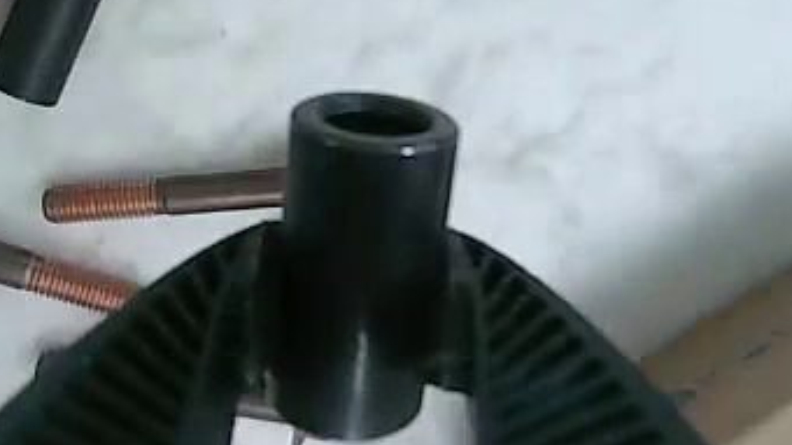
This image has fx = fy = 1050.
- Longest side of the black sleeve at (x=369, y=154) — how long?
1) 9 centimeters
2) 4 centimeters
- 2)
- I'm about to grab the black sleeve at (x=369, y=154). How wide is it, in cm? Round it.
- 2 centimeters.
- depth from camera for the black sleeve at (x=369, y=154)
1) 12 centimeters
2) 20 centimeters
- 1)
